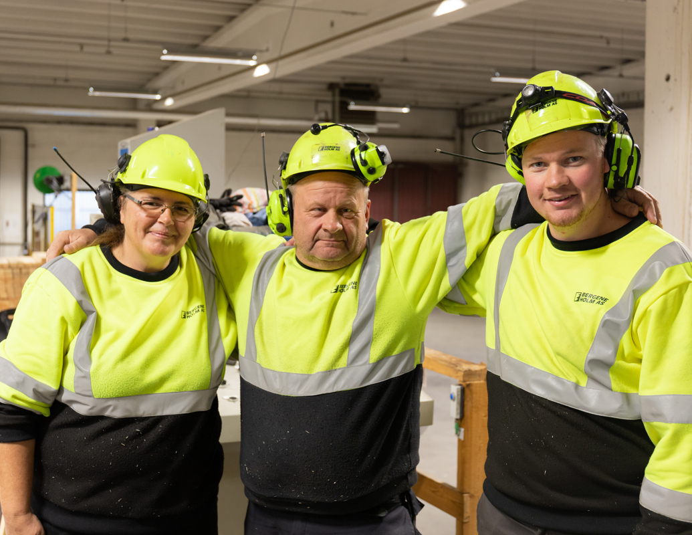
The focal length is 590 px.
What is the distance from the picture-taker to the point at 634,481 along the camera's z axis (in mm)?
1472

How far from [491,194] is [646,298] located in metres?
0.62

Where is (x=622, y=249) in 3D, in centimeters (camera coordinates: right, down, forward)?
(69, -5, 149)

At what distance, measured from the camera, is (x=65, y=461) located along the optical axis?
1779 millimetres

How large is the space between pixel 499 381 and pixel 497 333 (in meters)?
0.14

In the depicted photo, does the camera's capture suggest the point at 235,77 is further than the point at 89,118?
No

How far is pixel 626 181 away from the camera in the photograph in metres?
1.51

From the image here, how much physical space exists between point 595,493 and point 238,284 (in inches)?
48.6

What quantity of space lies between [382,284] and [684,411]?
88 cm

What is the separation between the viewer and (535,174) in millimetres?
1547

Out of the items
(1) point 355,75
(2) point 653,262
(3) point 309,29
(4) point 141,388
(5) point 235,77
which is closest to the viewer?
(2) point 653,262

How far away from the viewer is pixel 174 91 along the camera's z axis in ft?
41.0

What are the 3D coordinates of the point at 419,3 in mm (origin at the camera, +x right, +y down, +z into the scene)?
(788, -2832, 6352)

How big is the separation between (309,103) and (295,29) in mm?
7277

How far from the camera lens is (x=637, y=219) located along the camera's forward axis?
1534 millimetres

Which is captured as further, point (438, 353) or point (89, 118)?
point (89, 118)

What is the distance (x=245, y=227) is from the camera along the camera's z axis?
346 centimetres

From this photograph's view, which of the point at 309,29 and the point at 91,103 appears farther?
the point at 91,103

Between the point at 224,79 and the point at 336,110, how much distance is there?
3.00m

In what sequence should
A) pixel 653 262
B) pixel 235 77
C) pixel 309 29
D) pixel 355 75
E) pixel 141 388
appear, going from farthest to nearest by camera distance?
pixel 355 75, pixel 235 77, pixel 309 29, pixel 141 388, pixel 653 262

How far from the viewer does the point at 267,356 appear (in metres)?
1.86

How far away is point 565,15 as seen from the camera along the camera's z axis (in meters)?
8.54

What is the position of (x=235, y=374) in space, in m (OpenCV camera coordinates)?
(-0.57, 0.55, 3.05)
